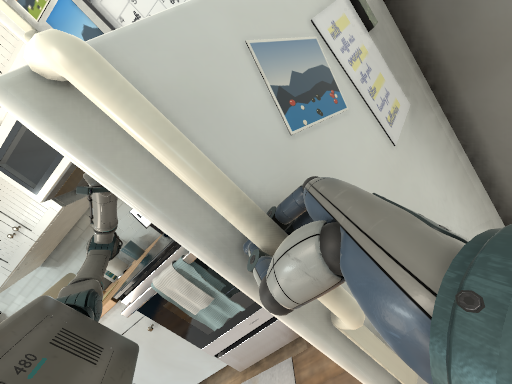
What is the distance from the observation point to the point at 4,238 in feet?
3.880

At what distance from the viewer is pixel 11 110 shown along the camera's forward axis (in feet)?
0.400

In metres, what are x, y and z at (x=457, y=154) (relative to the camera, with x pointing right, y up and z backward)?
(0.572, 0.106, -0.536)

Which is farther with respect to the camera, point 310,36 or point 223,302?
point 223,302

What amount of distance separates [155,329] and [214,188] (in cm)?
133.2

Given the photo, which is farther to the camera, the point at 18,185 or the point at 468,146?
the point at 18,185

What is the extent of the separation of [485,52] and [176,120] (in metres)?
0.610

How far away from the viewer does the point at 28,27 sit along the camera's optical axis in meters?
0.440

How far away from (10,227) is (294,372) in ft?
6.049

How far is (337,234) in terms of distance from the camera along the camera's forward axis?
76 millimetres

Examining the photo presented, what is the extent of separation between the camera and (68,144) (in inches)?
5.10

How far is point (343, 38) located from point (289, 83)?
0.183 m

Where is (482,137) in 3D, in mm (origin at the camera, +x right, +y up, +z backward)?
(620, 149, -517)

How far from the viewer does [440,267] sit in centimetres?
4.7

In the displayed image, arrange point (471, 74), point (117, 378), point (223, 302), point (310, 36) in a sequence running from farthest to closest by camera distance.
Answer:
point (223, 302), point (471, 74), point (117, 378), point (310, 36)

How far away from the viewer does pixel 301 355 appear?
1011 mm

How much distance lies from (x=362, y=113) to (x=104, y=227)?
2.628 feet

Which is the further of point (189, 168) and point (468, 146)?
point (468, 146)

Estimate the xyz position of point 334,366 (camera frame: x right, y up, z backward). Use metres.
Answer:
(0.363, -0.807, -0.873)

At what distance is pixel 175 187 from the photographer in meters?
0.157

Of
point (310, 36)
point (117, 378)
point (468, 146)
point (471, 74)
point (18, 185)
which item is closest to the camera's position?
point (310, 36)

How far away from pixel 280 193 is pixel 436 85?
630mm

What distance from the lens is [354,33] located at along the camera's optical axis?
0.345m
